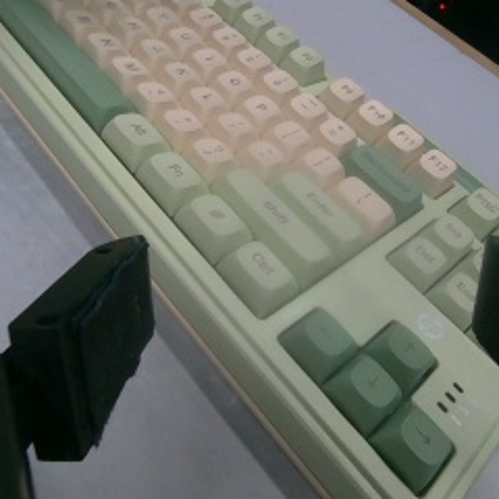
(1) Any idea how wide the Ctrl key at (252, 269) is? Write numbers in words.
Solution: Two centimetres.
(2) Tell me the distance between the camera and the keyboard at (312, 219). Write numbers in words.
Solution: Sixteen centimetres.
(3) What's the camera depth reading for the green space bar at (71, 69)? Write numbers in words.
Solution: Eighteen centimetres.
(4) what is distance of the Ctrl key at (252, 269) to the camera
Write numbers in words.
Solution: Fourteen centimetres.
